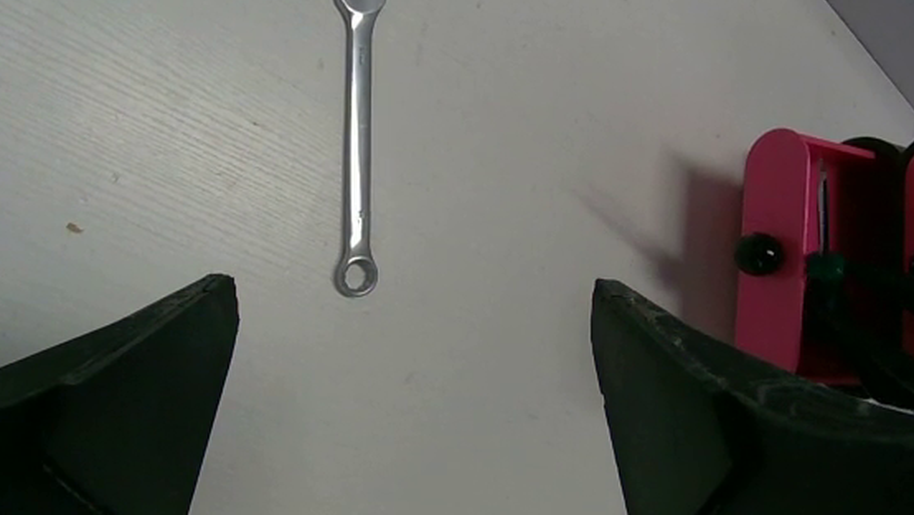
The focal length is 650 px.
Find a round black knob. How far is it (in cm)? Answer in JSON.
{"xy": [761, 253], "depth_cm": 42.9}
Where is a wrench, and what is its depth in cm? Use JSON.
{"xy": [360, 9], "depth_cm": 37.3}
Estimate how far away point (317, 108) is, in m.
0.363
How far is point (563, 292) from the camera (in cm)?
45.2
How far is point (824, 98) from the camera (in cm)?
63.4
